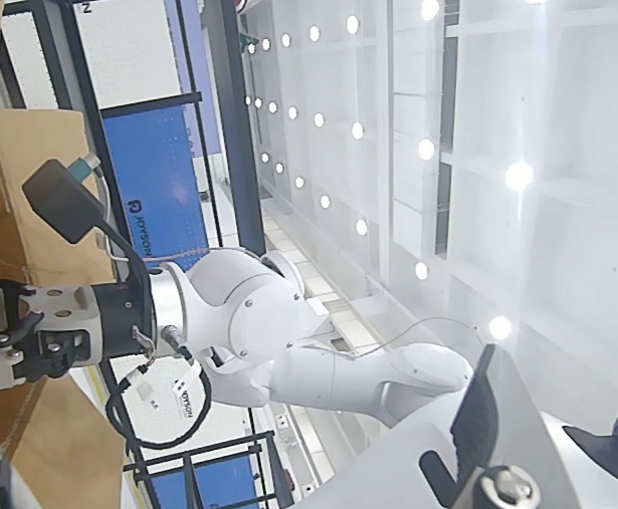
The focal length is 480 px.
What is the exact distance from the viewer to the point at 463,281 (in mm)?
6475

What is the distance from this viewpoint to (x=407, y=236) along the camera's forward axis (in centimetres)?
737.0

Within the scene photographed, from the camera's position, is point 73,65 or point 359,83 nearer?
point 73,65

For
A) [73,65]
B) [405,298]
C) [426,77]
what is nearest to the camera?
[73,65]

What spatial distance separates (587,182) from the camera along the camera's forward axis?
505.2 cm

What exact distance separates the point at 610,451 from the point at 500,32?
19.748 feet

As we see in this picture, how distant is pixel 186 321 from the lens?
0.361 metres

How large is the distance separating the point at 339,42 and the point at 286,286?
26.698 feet

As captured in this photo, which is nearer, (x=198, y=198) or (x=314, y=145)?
(x=198, y=198)

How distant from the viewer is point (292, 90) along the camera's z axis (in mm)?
8778

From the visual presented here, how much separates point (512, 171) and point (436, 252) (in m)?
1.615

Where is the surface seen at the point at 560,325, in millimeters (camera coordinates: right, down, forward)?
(2647, 758, 5308)

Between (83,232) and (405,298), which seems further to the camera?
(405,298)

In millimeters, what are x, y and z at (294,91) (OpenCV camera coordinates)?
(-262, -2778, 8778)

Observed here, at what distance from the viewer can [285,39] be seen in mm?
8717

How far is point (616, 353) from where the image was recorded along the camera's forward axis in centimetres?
483.8

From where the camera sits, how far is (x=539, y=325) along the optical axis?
5441mm

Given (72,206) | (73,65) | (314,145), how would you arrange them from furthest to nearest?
(314,145) → (73,65) → (72,206)

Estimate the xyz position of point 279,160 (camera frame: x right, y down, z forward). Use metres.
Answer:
(-0.545, -1.701, 9.107)

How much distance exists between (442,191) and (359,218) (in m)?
1.621

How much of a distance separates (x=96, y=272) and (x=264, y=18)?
30.129 feet

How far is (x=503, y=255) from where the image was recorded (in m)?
6.032

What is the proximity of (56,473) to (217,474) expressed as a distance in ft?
8.999
